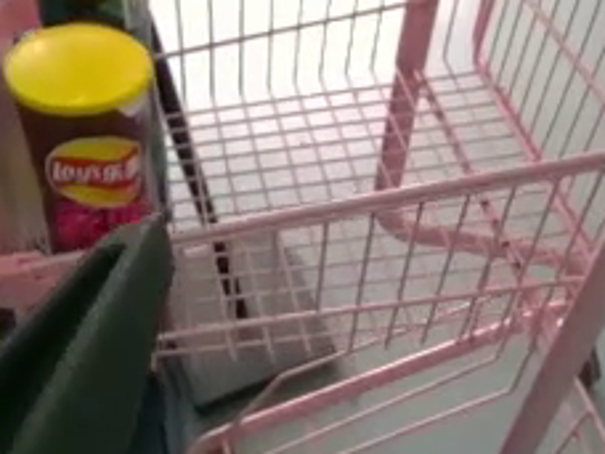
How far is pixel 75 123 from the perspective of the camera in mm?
444

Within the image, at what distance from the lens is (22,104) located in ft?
1.455

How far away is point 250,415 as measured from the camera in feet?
3.845

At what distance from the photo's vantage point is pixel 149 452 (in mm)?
1089

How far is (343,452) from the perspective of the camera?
120.7cm
